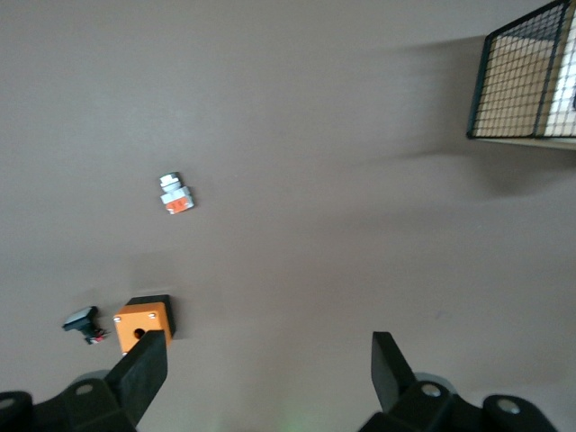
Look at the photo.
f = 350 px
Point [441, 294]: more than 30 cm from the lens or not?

Yes.

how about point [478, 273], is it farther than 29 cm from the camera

Yes.

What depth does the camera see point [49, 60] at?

Around 52.7 cm.

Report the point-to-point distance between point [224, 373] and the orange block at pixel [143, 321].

Around 19.6 cm.

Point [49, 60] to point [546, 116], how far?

Around 69.2 cm.

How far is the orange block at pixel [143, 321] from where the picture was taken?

Around 56.3 cm.

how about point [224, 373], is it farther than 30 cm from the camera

Yes.

